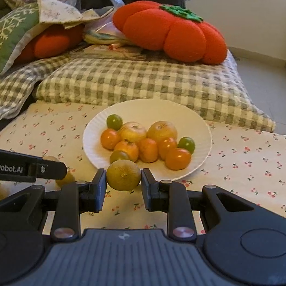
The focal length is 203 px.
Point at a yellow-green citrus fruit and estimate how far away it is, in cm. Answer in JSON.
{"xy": [123, 175], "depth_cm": 13.6}
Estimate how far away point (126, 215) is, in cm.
26.0
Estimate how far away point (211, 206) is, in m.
0.072
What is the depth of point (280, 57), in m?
1.686
